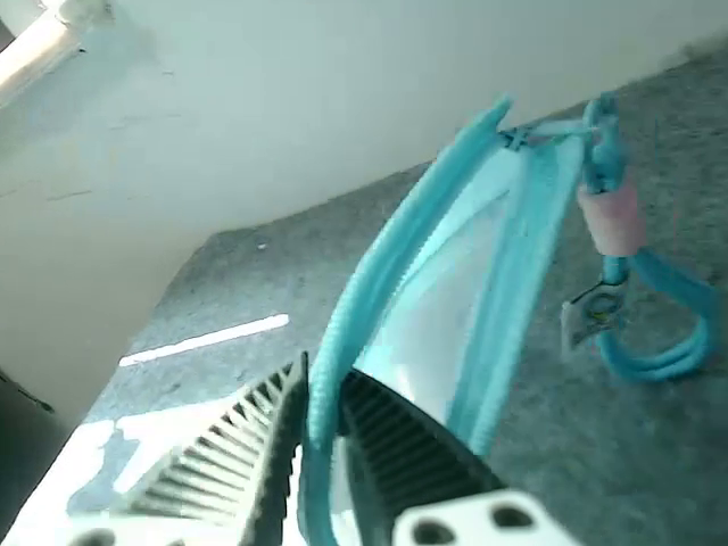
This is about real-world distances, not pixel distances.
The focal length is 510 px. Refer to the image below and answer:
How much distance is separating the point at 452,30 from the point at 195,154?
0.273m

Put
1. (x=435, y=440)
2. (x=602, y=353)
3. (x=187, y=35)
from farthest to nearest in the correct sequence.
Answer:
(x=187, y=35) → (x=602, y=353) → (x=435, y=440)

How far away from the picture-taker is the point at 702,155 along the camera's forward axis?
30.3 cm

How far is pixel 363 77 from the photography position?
1.388 feet

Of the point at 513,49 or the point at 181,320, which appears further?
the point at 181,320

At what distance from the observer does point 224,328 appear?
42.1cm

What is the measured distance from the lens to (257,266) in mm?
469

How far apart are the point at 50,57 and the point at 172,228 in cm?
20.0

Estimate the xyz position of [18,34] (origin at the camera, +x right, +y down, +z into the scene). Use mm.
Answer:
(-331, -231, 491)

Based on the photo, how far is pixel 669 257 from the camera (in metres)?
0.261

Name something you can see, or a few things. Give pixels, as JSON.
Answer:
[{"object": "blue pouch", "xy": [439, 300]}]

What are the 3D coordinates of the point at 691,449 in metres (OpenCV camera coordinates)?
(0.123, 0.065, 0.192)

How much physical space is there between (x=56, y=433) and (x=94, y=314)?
34.6 centimetres

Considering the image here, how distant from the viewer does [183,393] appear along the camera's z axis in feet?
1.258

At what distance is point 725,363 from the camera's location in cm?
20.9

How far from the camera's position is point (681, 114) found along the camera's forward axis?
1.109ft

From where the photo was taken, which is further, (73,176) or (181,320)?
(73,176)

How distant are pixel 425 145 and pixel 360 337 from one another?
1.173 ft
